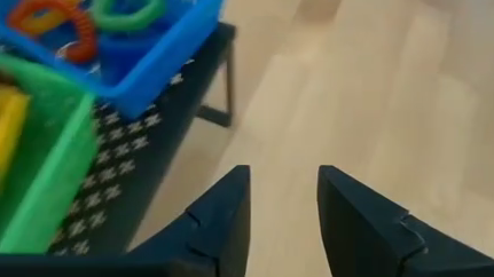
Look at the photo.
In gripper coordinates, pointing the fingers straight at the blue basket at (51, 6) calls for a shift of 134 millimetres left and 43 millimetres up.
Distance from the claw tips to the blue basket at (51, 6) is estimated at 201 millimetres.
